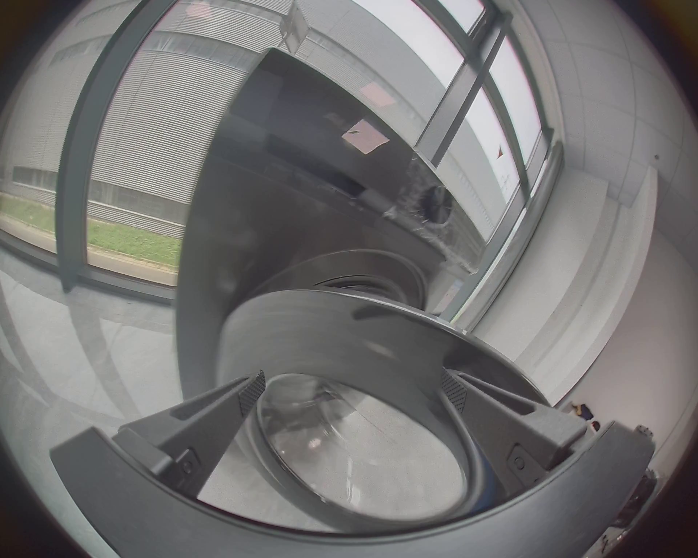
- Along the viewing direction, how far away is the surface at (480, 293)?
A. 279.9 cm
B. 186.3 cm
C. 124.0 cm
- B. 186.3 cm
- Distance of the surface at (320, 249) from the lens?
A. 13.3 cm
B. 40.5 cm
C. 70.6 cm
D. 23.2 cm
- D. 23.2 cm
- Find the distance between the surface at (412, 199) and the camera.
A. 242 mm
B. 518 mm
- A. 242 mm
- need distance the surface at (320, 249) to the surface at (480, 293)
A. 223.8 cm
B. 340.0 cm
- A. 223.8 cm
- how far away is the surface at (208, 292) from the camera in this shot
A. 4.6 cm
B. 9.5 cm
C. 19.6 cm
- C. 19.6 cm
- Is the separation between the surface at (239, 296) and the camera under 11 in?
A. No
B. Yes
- B. Yes
